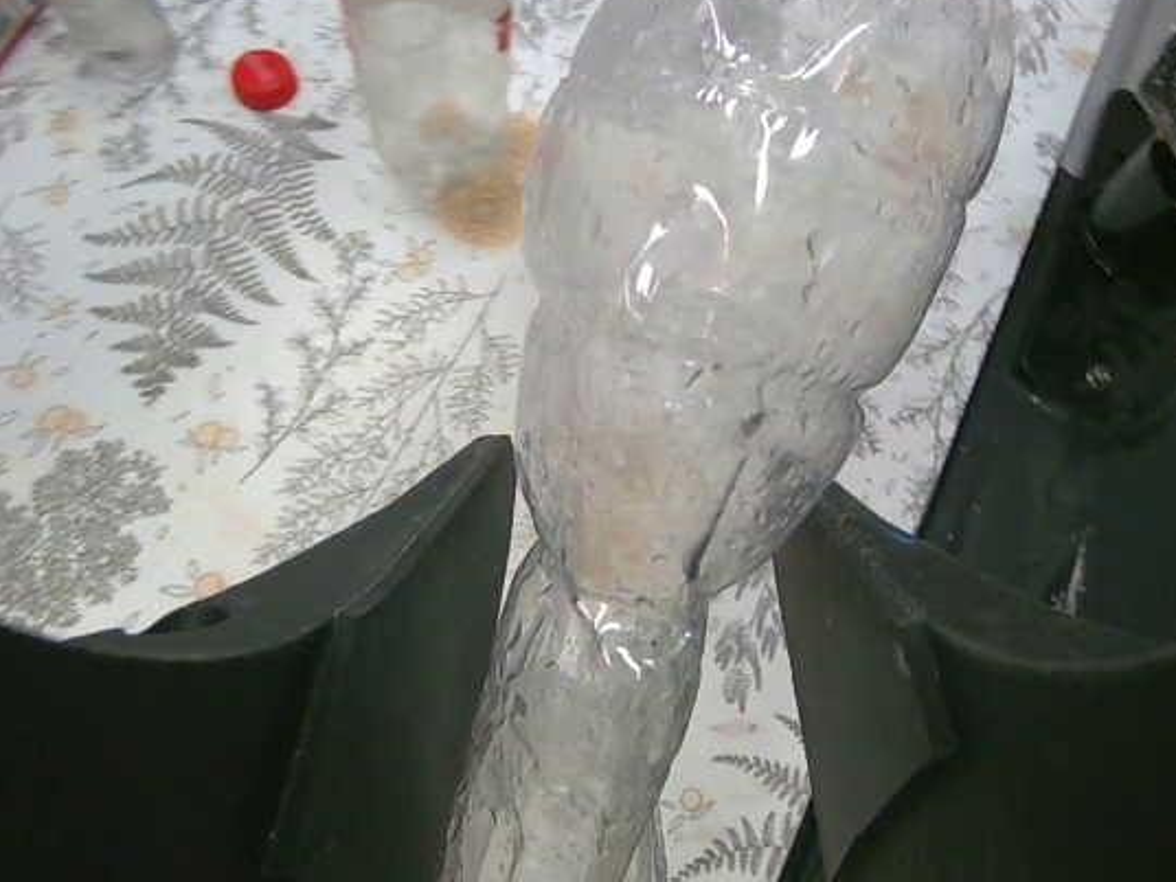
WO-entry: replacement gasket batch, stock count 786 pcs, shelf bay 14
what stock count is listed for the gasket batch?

786 pcs

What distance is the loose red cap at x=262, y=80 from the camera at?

~15.8 inches.

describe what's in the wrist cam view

A clear, shiny, lumpy object with a narrow neck sits between two dark gripper fingers. Below it is a white tablecloth printed with grey ferns and small orange flowers. A small red round item and some blurry translucent containers are near the top, with a dark object along the right side.

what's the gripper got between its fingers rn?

A clear, lumpy, plastic-looking object

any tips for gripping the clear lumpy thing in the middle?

Grip gently at the narrow neck

